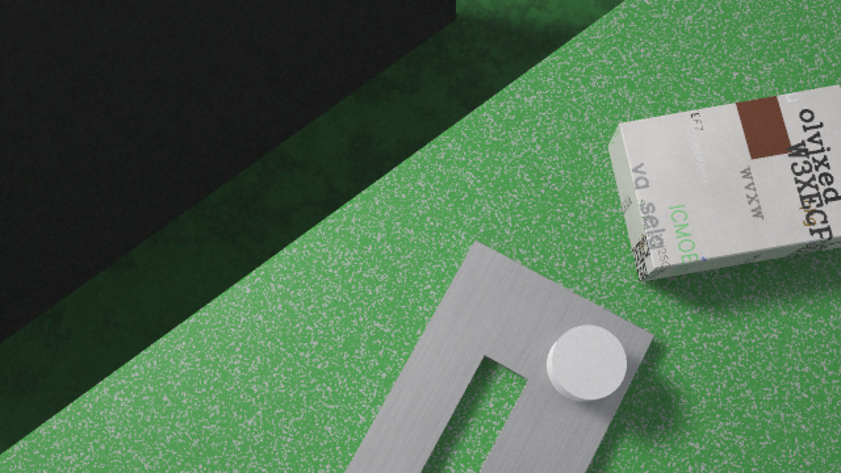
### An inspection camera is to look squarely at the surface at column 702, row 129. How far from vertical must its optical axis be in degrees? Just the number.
0

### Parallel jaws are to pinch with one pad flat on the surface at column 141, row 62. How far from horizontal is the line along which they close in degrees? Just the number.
0

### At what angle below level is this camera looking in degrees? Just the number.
76

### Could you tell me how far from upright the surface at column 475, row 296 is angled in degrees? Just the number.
90

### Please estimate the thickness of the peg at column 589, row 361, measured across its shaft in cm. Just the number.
4

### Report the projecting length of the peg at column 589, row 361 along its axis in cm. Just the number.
3

